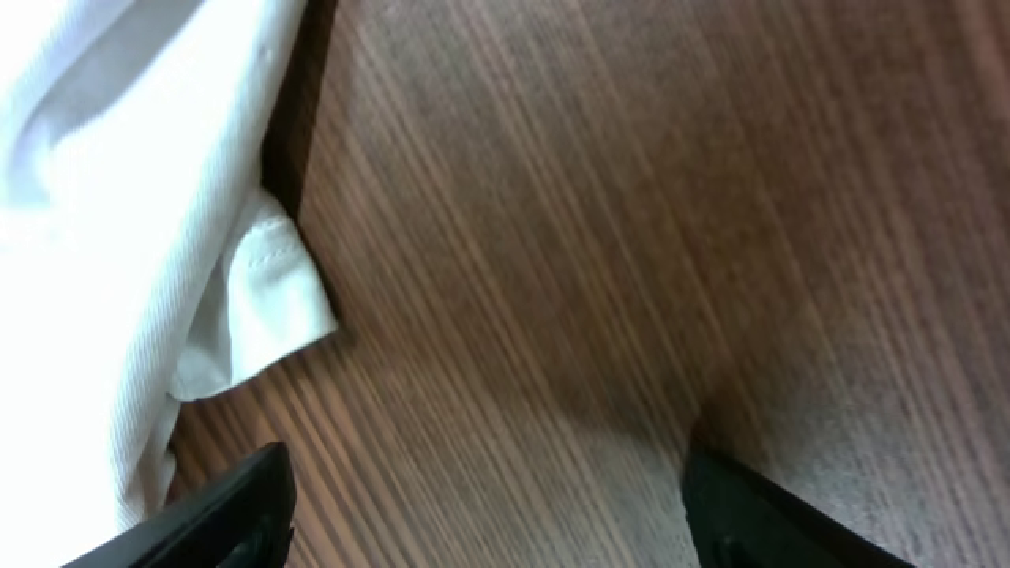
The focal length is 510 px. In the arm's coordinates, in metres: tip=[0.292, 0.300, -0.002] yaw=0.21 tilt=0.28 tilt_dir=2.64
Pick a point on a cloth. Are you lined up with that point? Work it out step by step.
Cloth: at (163, 297)
Where the gripper would land: (510, 441)
Error right in the image ≈ -0.063 m
Error up in the image ≈ 0.031 m
Image right, in the arm's axes = (cos(yaw), sin(yaw)) = (cos(0.21), sin(0.21)) = (0.978, 0.208)
Image up, in the arm's axes = (-sin(yaw), cos(yaw)) = (-0.208, 0.978)
Move = error right * image right + error up * image up = -0.063 * (0.978, 0.208) + 0.031 * (-0.208, 0.978) = (-0.068, 0.017) m
New position = tip + move = (0.292, 0.300) + (-0.068, 0.017) = (0.224, 0.317) m
Distance to move = sqrt((-0.068)^2 + 0.017^2) = 0.070 m
Lined up (within 0.02 m)? 0.070 >= 0.02, so no
